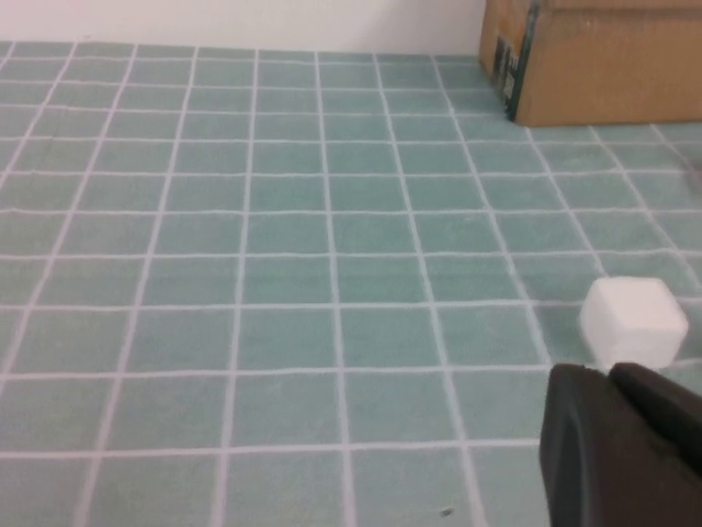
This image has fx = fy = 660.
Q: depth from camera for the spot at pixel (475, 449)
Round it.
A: about 0.29 m
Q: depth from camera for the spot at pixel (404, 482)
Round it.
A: about 0.27 m
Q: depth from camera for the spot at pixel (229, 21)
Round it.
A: about 0.57 m
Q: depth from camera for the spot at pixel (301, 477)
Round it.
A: about 0.27 m
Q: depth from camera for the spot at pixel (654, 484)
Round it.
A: about 0.07 m
